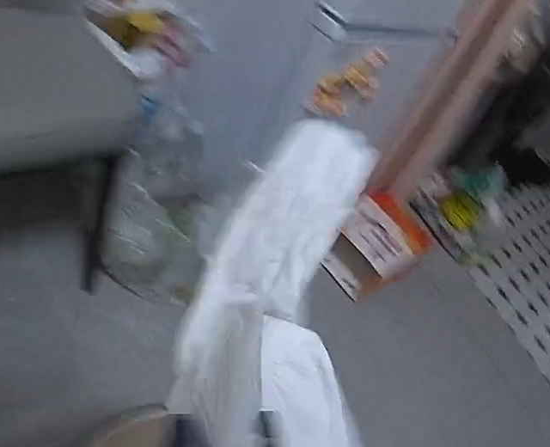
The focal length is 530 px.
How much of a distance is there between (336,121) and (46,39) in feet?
1.908

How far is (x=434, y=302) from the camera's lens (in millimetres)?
1375

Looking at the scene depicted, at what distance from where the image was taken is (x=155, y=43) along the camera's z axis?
1067 mm

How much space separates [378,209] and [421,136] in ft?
0.727

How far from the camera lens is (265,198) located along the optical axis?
0.150 meters

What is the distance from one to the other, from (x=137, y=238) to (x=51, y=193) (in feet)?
1.031

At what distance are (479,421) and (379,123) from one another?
0.750 m

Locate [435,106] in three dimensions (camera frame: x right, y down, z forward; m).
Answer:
(0.398, -0.297, 1.254)

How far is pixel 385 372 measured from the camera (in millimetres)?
1145

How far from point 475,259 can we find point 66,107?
4.232 ft

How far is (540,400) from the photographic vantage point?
4.283ft

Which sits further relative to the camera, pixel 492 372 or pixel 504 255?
pixel 504 255

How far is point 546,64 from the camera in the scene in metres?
1.489

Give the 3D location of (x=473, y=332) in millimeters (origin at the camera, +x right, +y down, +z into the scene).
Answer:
(554, 283, 1368)

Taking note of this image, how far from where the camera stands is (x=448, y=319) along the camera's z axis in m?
1.353

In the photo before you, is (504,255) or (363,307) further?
(504,255)

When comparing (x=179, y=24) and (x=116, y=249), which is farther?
(x=179, y=24)

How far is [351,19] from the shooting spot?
0.845 metres

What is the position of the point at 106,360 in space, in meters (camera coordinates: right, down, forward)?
(-0.306, 0.246, 0.904)

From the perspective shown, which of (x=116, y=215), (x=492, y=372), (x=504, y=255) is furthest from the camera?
(x=504, y=255)

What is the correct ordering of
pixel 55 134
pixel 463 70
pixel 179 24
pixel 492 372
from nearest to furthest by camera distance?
pixel 55 134 < pixel 179 24 < pixel 463 70 < pixel 492 372

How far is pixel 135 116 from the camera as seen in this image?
0.713m

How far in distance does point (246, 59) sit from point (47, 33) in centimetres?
39.2
